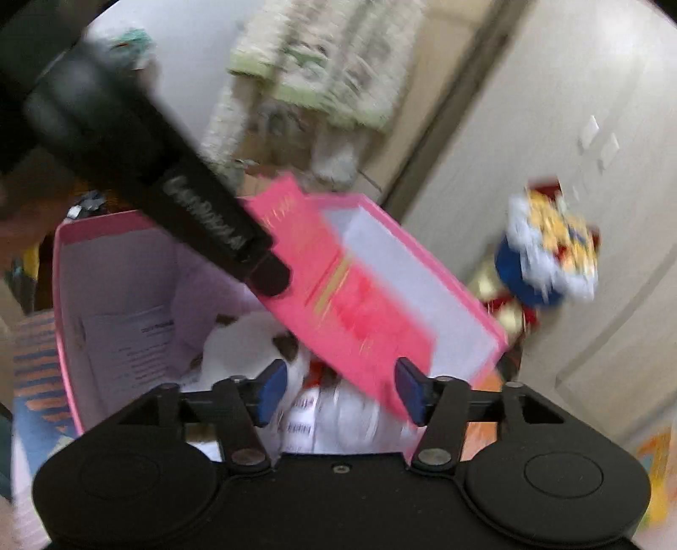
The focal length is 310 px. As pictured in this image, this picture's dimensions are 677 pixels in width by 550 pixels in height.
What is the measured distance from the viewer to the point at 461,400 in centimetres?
8.1

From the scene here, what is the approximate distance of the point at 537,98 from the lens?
608mm

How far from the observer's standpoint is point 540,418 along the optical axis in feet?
0.230

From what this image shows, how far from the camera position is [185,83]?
1.031m

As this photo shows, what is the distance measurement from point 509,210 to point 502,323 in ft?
0.852

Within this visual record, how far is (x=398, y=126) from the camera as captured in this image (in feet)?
3.319

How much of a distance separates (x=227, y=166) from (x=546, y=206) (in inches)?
35.62

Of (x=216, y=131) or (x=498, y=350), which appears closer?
(x=498, y=350)

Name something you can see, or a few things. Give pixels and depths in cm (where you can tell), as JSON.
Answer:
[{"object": "box", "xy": [72, 270], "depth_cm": 15.0}, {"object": "lid", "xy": [381, 304]}, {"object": "printed sheet", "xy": [131, 347], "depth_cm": 20.8}]

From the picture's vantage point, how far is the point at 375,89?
2.810ft

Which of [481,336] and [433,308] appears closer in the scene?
[481,336]

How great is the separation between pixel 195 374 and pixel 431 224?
86.3 centimetres

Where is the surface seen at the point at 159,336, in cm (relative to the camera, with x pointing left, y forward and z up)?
(14.8, 22.8, -3.4)

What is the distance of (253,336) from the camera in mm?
192

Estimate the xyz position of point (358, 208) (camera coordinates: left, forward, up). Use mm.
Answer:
(-20, 332, 93)

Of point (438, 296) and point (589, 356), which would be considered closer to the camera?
point (438, 296)

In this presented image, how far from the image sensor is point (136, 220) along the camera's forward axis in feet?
0.562

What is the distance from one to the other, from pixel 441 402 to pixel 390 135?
1156mm
